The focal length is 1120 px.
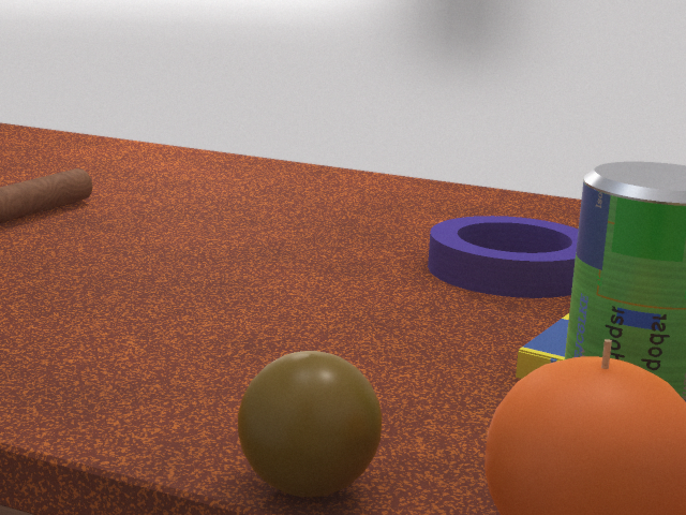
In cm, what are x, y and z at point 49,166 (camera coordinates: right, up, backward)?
(-26.2, 8.1, -100.1)

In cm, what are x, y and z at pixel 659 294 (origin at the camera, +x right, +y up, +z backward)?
(12.8, -1.5, -45.2)

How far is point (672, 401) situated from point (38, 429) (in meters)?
0.27

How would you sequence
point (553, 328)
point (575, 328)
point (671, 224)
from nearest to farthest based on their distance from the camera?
point (671, 224), point (575, 328), point (553, 328)

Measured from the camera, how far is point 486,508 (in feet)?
1.45

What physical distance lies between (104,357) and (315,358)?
18.1cm

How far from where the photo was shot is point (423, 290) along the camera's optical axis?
2.312ft

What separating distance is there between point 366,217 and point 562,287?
0.711 feet

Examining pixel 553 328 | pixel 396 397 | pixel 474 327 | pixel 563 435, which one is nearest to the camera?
pixel 563 435

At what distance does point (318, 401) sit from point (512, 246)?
15.59 inches

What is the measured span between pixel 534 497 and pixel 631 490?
1.26 inches

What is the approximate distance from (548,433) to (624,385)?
1.27 inches

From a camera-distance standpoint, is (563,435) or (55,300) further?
(55,300)

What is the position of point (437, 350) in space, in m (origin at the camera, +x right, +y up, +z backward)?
(0.051, -0.050, -0.604)

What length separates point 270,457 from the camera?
41.9 centimetres

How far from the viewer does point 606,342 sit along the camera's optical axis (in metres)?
0.39

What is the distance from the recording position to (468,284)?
70.8 cm

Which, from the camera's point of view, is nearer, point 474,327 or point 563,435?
point 563,435

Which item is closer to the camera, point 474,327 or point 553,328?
point 553,328

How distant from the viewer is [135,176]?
0.98 meters

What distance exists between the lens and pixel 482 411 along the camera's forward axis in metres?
0.53

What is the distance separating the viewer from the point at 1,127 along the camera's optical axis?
3.857 feet

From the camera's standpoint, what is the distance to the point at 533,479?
0.38 metres
